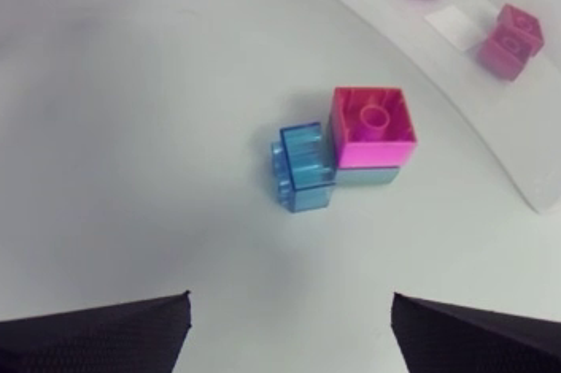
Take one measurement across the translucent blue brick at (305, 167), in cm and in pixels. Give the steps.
Physical size ≈ 2.8 cm
Edges: (273, 172), (334, 163)
Size in pixels = √((334 - 273)² + (172 - 163)²) = 62 px
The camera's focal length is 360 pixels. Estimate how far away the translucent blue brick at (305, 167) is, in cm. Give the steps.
Depth = focal length · physical size / size in pixels = 360 · 2.8 / 62 = 16.3 cm
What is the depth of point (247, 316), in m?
0.165
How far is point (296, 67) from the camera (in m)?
0.209
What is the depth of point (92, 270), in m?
0.168
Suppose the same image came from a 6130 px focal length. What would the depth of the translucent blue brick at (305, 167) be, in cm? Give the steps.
Depth = focal length · physical size / size in pixels = 6130 · 2.8 / 62 = 276.8 cm
